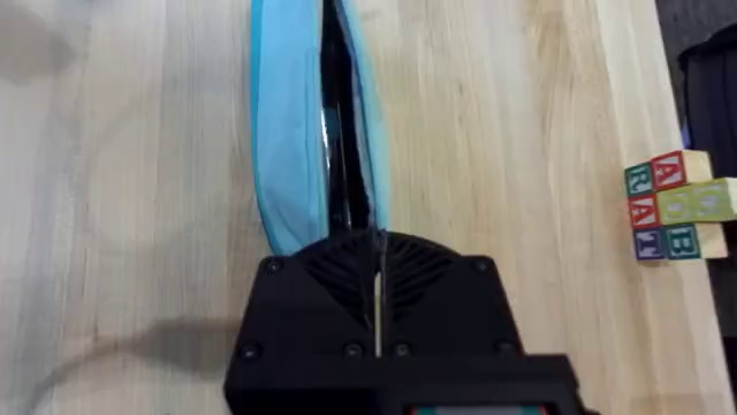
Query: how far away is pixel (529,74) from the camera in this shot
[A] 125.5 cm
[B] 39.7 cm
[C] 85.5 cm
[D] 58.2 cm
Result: B
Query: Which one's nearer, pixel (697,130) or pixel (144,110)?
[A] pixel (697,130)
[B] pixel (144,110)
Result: B
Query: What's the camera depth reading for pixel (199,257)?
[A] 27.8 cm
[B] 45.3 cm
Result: A
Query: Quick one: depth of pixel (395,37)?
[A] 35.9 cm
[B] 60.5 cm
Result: A
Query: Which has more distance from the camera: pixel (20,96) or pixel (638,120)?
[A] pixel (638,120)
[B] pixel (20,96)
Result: A
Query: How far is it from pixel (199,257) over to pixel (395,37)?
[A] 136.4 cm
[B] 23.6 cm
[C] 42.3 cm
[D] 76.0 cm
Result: B
